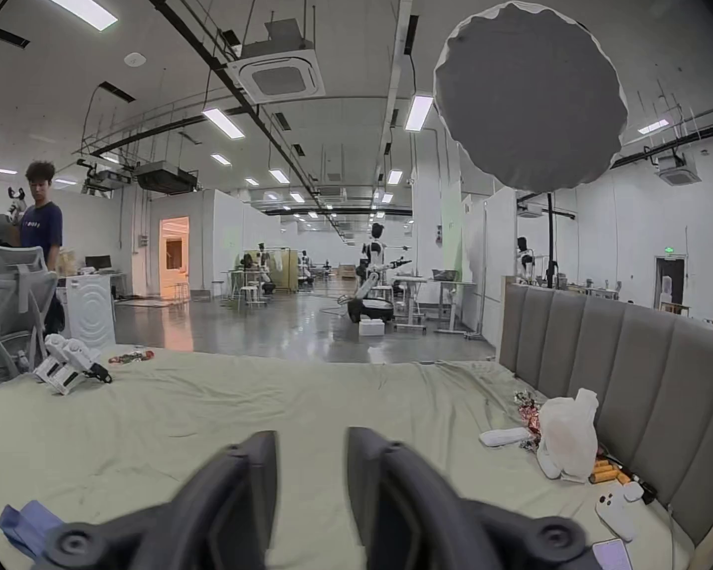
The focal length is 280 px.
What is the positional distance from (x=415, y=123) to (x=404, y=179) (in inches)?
109.13

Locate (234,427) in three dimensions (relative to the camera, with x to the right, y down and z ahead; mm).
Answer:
(-295, 353, 594)

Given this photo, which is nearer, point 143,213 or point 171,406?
point 171,406

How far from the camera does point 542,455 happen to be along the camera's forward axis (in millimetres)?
474

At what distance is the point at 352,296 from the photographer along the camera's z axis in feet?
14.790

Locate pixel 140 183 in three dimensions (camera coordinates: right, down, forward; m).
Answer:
(-5.371, -2.784, 5.532)

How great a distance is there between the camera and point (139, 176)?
5244 mm

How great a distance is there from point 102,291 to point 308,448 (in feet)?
9.307

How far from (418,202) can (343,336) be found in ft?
12.444

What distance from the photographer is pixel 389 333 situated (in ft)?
12.478

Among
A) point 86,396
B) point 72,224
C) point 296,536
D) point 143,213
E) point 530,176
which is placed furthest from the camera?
point 143,213

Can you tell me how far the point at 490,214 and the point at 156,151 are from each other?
7838mm

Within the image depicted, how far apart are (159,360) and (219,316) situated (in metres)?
3.909

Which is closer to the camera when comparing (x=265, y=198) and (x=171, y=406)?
(x=171, y=406)

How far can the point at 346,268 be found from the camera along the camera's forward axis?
750.0 cm

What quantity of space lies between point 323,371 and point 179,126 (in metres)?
5.722

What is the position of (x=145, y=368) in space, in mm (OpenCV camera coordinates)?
(-834, 324, 878)

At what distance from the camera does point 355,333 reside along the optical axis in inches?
149.99

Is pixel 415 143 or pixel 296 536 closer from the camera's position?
pixel 296 536

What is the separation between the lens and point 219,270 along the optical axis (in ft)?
22.037

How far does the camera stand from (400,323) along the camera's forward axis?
407.9cm

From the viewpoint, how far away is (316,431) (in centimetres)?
62.3

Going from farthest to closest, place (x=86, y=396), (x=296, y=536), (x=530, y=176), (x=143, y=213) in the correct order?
1. (x=143, y=213)
2. (x=530, y=176)
3. (x=86, y=396)
4. (x=296, y=536)
